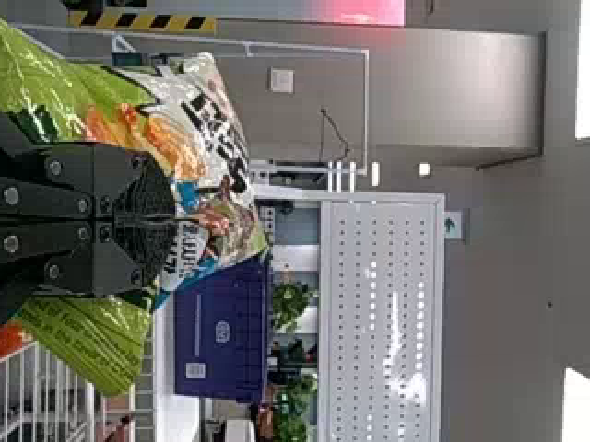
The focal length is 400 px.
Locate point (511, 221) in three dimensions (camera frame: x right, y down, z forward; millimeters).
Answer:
(1426, 6, 2563)

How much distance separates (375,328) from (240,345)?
923mm

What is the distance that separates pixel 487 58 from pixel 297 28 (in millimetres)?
1103

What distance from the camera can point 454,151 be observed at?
2.384m

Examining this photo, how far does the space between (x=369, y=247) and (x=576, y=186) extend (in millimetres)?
1924

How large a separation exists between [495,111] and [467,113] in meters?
0.165

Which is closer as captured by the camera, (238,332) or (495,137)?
(238,332)

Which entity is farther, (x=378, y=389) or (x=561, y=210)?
(x=561, y=210)

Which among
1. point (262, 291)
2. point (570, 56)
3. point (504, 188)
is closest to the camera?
point (262, 291)

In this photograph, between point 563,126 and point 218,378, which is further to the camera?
point 563,126

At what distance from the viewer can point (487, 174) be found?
9.525ft

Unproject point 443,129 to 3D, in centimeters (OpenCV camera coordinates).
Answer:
(84.9, -52.2, 224.4)

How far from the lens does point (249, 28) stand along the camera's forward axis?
2238 millimetres

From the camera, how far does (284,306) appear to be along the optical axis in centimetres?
920.9

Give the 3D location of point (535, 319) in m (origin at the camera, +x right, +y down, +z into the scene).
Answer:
(1.423, 0.584, 2.293)

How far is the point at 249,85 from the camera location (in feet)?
7.328

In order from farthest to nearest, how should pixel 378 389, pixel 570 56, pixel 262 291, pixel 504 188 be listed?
pixel 504 188 > pixel 570 56 > pixel 262 291 > pixel 378 389

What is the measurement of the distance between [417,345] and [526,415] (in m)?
2.335

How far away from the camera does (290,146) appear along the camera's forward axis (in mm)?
2346

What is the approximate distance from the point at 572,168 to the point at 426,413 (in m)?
1.946

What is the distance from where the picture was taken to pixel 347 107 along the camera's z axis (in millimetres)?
2249

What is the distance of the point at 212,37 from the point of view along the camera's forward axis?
2.227 meters

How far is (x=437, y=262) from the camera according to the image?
0.616 metres
